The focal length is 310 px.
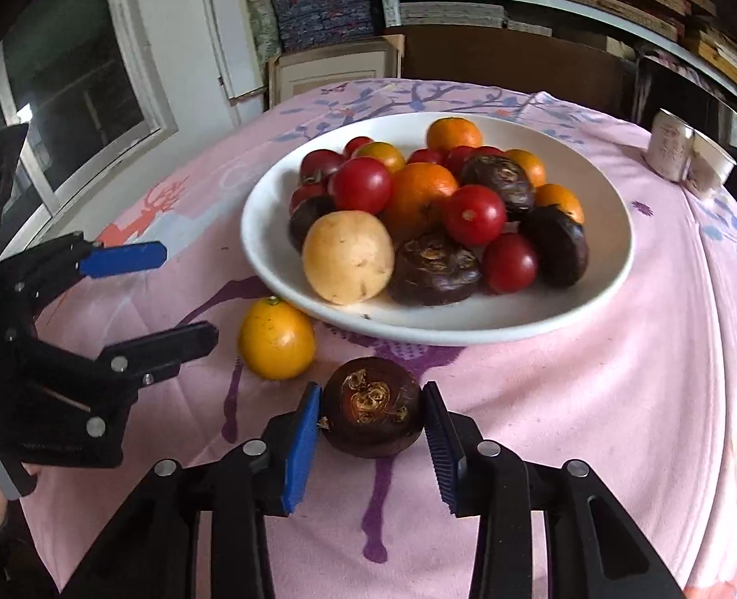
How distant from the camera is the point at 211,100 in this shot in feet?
3.365

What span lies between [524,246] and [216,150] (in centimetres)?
42.6

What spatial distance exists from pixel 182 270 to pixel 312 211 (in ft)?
0.425

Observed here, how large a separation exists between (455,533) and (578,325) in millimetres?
120

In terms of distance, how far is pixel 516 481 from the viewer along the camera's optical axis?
0.060 metres

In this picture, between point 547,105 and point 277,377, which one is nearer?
point 277,377

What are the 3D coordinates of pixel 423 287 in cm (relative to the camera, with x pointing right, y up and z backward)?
(2.5, 0.5, -13.6)

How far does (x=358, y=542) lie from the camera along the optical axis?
9.1cm

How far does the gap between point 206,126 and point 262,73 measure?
408mm

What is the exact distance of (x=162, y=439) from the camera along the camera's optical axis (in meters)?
0.124

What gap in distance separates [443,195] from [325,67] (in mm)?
1307

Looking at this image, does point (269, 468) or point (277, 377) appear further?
point (277, 377)

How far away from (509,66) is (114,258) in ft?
3.999

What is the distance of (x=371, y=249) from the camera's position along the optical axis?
13.0cm

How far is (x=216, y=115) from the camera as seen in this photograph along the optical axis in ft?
3.564

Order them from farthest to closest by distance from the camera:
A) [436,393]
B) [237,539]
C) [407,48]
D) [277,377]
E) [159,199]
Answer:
[407,48] > [159,199] > [277,377] > [436,393] > [237,539]

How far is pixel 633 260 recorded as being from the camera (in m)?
0.159

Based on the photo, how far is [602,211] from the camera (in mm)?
154

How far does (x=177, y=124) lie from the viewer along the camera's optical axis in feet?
3.108

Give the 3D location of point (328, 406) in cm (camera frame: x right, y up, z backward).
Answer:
(-1.5, -4.0, -11.1)

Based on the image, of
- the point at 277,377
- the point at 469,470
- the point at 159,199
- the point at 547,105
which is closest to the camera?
the point at 469,470

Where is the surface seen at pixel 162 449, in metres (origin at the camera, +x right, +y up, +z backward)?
(-0.109, -0.077, -0.121)

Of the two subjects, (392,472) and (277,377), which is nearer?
(392,472)
